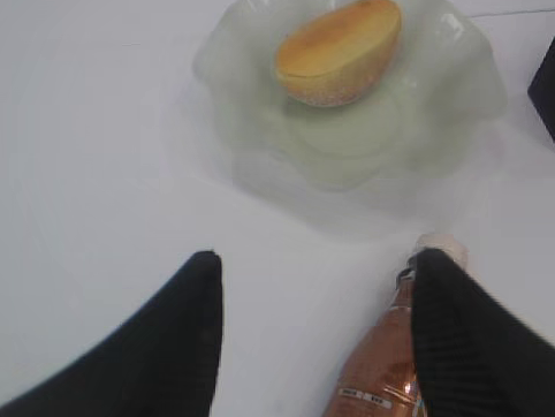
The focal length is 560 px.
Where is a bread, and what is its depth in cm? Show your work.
Position in the image: (335, 57)
Edges: (324, 14), (363, 94)
Span in the image = sqrt((363 - 324)^2 + (94 - 14)^2) = 89 px
Actual span ≈ 6.6 cm
Distance = focal length * actual span / span in the image = 560 * 6.6 / 89 = 41.5 cm
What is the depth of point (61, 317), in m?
0.34
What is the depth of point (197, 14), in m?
0.52
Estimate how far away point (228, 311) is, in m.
0.34
